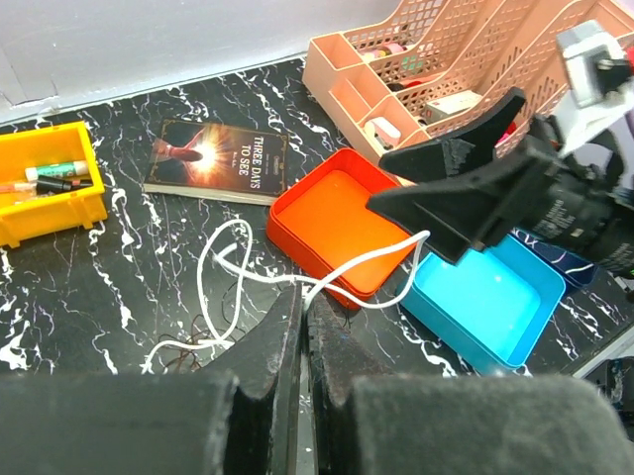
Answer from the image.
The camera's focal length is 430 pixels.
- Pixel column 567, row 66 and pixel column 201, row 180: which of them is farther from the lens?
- pixel column 201, row 180
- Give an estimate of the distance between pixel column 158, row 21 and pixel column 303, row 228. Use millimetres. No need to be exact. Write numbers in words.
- three hundred ninety-two millimetres
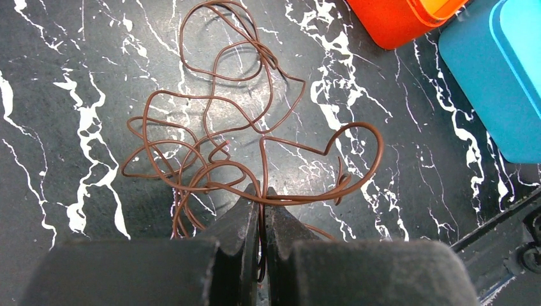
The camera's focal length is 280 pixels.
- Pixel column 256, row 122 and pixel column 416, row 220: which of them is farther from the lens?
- pixel column 416, row 220
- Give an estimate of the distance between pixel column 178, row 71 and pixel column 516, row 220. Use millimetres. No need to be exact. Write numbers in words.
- four hundred nine millimetres
